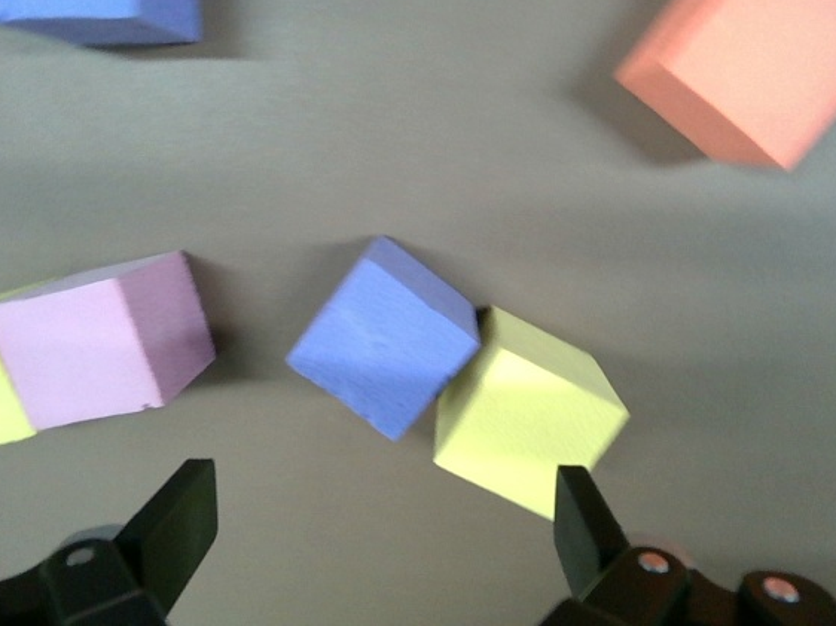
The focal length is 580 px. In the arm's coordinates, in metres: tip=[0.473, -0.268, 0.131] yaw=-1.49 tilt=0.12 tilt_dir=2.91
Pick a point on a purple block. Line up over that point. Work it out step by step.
Purple block: pixel (384, 336)
Where the gripper would land: (405, 384)
Error right in the image ~ -0.008 m
Error up in the image ~ 0.021 m
Image right, in the arm's axes = (cos(yaw), sin(yaw)) = (cos(-1.49), sin(-1.49)) = (0.081, -0.997)
Image up, in the arm's axes = (-sin(yaw), cos(yaw)) = (0.997, 0.081)
Move = error right * image right + error up * image up = -0.008 * (0.081, -0.997) + 0.021 * (0.997, 0.081) = (0.020, 0.010) m
Target = tip + move = (0.473, -0.268) + (0.020, 0.010) = (0.493, -0.258) m
Distance to move = sqrt(0.020**2 + 0.010**2) = 0.022 m
Already lined up (within 0.02 m)? 0.022 >= 0.02, so no
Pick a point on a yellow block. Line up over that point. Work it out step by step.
Yellow block: pixel (530, 411)
Where the gripper would land: (405, 384)
Error right in the image ~ 0.052 m
Error up in the image ~ -0.011 m
Image right, in the arm's axes = (cos(yaw), sin(yaw)) = (cos(-1.49), sin(-1.49)) = (0.081, -0.997)
Image up, in the arm's axes = (-sin(yaw), cos(yaw)) = (0.997, 0.081)
Move = error right * image right + error up * image up = 0.052 * (0.081, -0.997) + (-0.011) * (0.997, 0.081) = (-0.007, -0.053) m
Target = tip + move = (0.473, -0.268) + (-0.007, -0.053) = (0.466, -0.321) m
Distance to move = sqrt((-0.007)**2 + (-0.053)**2) = 0.053 m
Already lined up (within 0.02 m)? 0.053 >= 0.02, so no
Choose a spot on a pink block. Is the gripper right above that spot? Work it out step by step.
Pink block: pixel (98, 341)
Where the gripper would land: (405, 384)
Error right in the image ~ -0.130 m
Error up in the image ~ 0.020 m
Image right, in the arm's axes = (cos(yaw), sin(yaw)) = (cos(-1.49), sin(-1.49)) = (0.081, -0.997)
Image up, in the arm's axes = (-sin(yaw), cos(yaw)) = (0.997, 0.081)
Move = error right * image right + error up * image up = -0.130 * (0.081, -0.997) + 0.020 * (0.997, 0.081) = (0.009, 0.131) m
Target = tip + move = (0.473, -0.268) + (0.009, 0.131) = (0.482, -0.137) m
Distance to move = sqrt(0.009**2 + 0.131**2) = 0.131 m
Lined up (within 0.02 m)? 0.131 >= 0.02, so no
